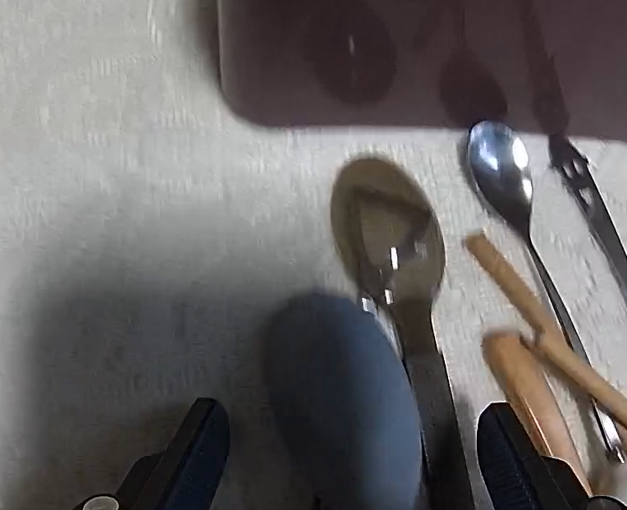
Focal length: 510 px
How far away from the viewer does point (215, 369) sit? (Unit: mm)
120 mm
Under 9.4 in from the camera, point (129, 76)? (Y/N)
Y
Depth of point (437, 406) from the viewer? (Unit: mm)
122 mm
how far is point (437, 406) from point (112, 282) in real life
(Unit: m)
0.090 m
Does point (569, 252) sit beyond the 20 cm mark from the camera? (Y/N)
N
